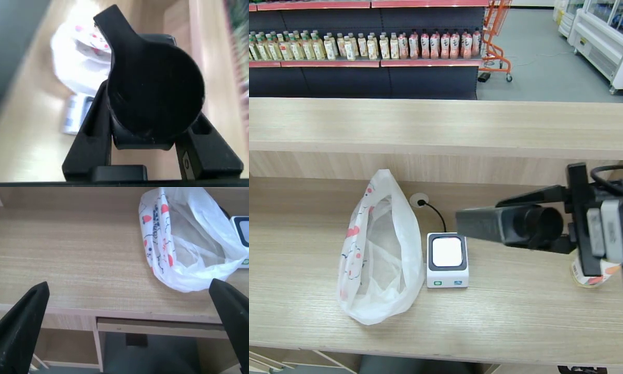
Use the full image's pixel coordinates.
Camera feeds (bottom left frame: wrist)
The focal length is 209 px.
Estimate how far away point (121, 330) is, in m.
0.520
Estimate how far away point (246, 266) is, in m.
0.462
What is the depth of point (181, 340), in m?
1.075
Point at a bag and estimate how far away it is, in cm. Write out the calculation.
Pixel: (184, 242)
Opposite edges: (145, 255), (223, 213)
Size in the image = √((223 - 145)² + (255 - 213)²) = 89 px
Physical size ≈ 20.1 cm
Distance from the camera = focal length × physical size / size in the image = 209 × 20.1 / 89 = 47.2 cm
